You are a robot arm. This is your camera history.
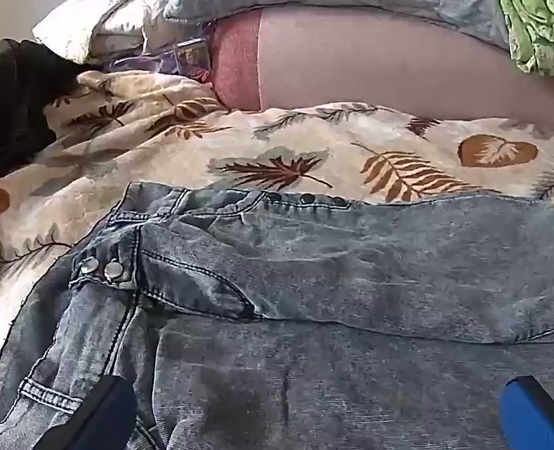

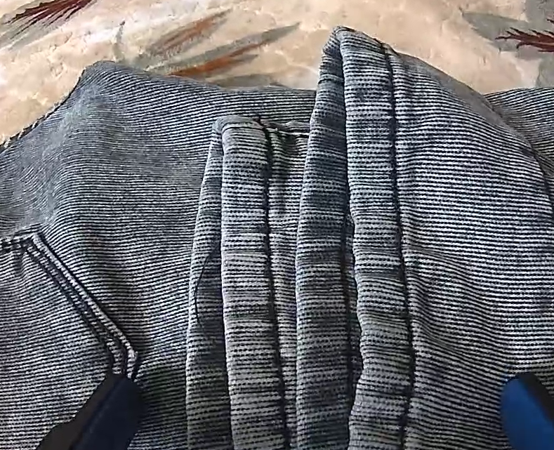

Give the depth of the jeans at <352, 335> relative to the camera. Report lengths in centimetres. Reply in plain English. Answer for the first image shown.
Depth: 28.0 centimetres.

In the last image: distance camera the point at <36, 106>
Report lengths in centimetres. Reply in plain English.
About 21.2 centimetres from the camera.

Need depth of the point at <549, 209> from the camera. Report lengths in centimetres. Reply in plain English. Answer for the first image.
Around 36.7 centimetres.

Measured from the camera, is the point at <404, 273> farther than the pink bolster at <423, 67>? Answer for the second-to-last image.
No

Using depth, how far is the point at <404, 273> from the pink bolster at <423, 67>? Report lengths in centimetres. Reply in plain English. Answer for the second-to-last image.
I get 47.1 centimetres.

